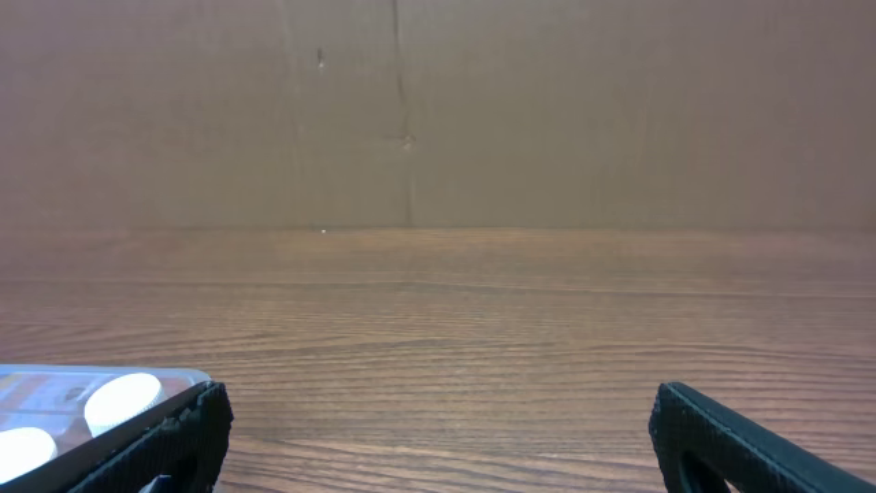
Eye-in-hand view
| distance from fingertips to the white cap at x=132, y=395 (cm) | 18 |
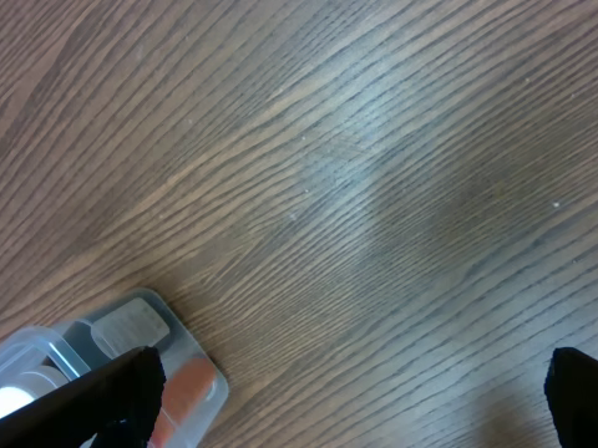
| distance from fingertips to the white cap (cm) | 21 |
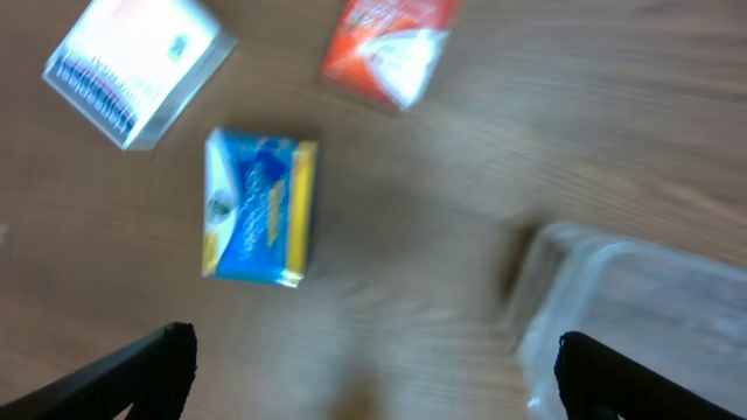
| distance from fingertips to the red carton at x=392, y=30 (cm) | 23 |
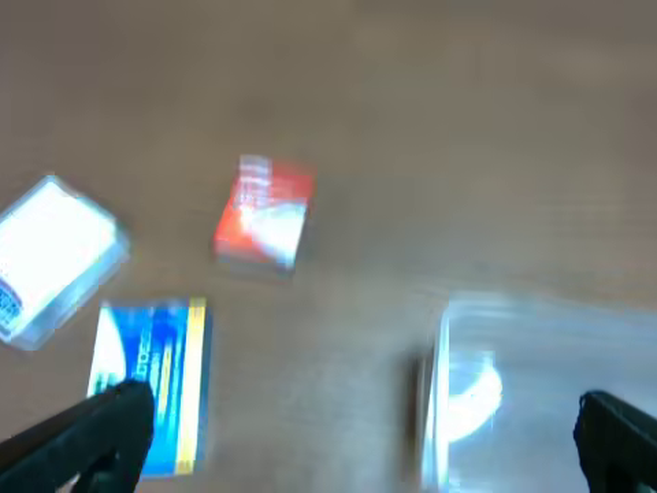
| distance from fingertips to the red carton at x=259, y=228 (cm) | 30 |
